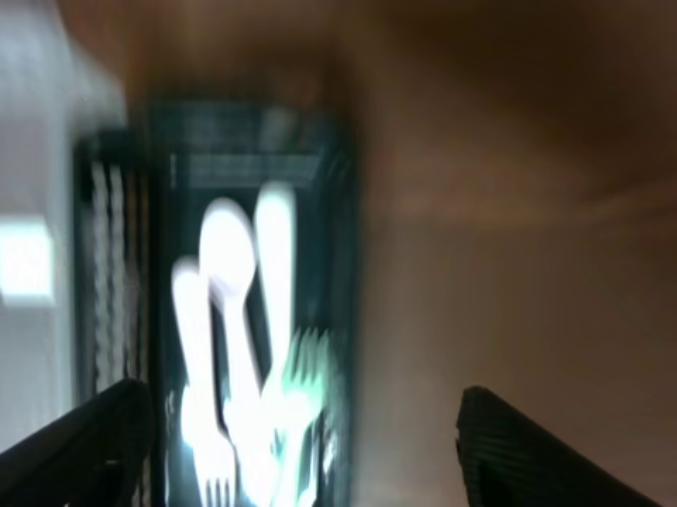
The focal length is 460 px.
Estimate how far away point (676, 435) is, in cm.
28.0
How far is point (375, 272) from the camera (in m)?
0.279
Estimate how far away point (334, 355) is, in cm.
28.1
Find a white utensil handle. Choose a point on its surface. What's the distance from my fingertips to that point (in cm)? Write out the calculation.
Where the fingertips would meet: at (300, 419), depth ≈ 9.5 cm
White utensil handle: at (275, 206), depth ≈ 27.6 cm
Forward = object depth - fingertip depth = 27.6 - 9.5 = 18.1 cm
Right of the fingertips ≈ -1.5 cm
Down from the fingertips ≈ -6.2 cm
Distance = √(forward² + right² + down²) = √(18.1² + (-1.5)² + (-6.2)²) = 19.2 cm
